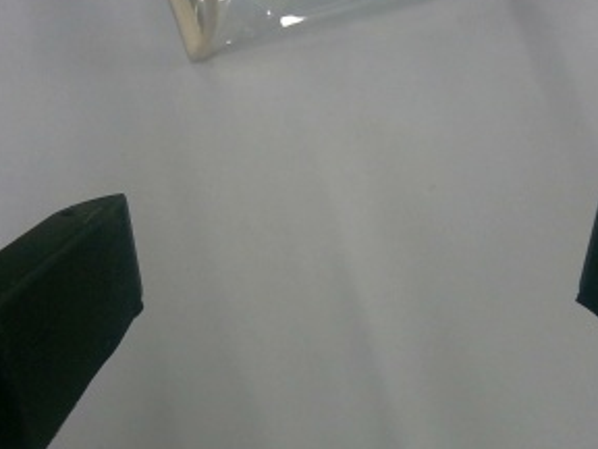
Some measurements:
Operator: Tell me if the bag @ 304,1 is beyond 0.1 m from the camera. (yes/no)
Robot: Yes
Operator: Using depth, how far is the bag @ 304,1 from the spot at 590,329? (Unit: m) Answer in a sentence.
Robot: I'd say 0.236 m.
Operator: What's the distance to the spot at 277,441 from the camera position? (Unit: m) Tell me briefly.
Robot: Depth: 0.211 m.
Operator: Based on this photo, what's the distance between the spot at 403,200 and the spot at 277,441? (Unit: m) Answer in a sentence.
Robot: My estimate is 0.132 m.
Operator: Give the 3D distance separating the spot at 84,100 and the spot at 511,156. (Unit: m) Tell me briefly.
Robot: Roughly 0.233 m in a straight line.
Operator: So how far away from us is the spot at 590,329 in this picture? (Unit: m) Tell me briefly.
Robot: Looks like 0.219 m.
